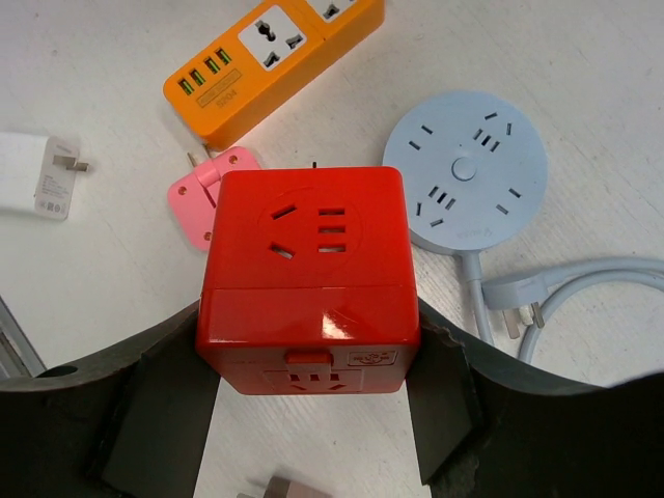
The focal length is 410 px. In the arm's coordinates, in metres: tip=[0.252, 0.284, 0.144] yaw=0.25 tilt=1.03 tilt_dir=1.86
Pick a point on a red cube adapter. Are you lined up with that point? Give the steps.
Red cube adapter: pixel (309, 298)
Spot straight below the gripper: (315, 300)
Error right in the image ≈ 0.003 m
Error up in the image ≈ -0.001 m
Image right, in the arm's axes = (cos(yaw), sin(yaw)) = (cos(0.25), sin(0.25)) = (0.969, 0.247)
Image up, in the arm's axes = (-sin(yaw), cos(yaw)) = (-0.247, 0.969)
Move = error right × image right + error up × image up = 0.003 × (0.969, 0.247) + (-0.001) × (-0.247, 0.969) = (0.003, 0.000) m
Goal = tip + move = (0.252, 0.284) + (0.003, 0.000) = (0.255, 0.284) m
Distance to move = √(0.003² + 0.000²) = 0.003 m
Lined up (within 0.02 m)? 0.003 < 0.02, so yes
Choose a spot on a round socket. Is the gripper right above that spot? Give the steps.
Round socket: pixel (467, 150)
Spot straight below the gripper: (315, 300)
Error right in the image ≈ 0.083 m
Error up in the image ≈ 0.093 m
Image right, in the arm's axes = (cos(yaw), sin(yaw)) = (cos(0.25), sin(0.25)) = (0.969, 0.247)
Image up, in the arm's axes = (-sin(yaw), cos(yaw)) = (-0.247, 0.969)
Move = error right × image right + error up × image up = 0.083 × (0.969, 0.247) + 0.093 × (-0.247, 0.969) = (0.057, 0.111) m
Goal = tip + move = (0.252, 0.284) + (0.057, 0.111) = (0.309, 0.395) m
Distance to move = √(0.057² + 0.111²) = 0.125 m
Lined up (within 0.02 m)? 0.125 ≥ 0.02, so no
